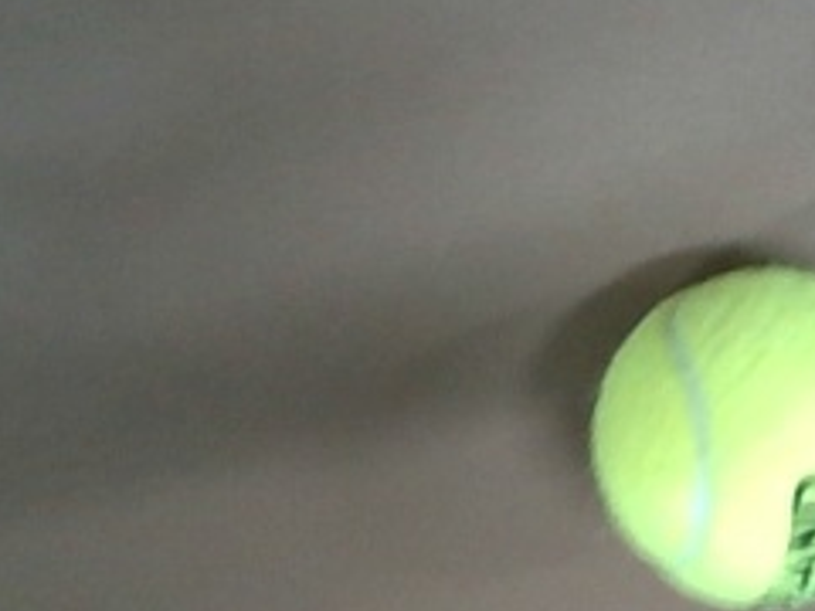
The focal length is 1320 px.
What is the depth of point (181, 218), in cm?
27.3
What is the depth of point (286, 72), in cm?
26.2
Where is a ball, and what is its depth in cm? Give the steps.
Pixel: (765, 436)
Edges: (764, 266), (764, 609)
Apparent size = 609 - 266 = 343 px
Real size ~ 6.8 cm
Depth = focal length * real size / apparent size = 1320 * 6.8 / 343 = 26.2 cm
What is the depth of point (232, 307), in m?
0.284
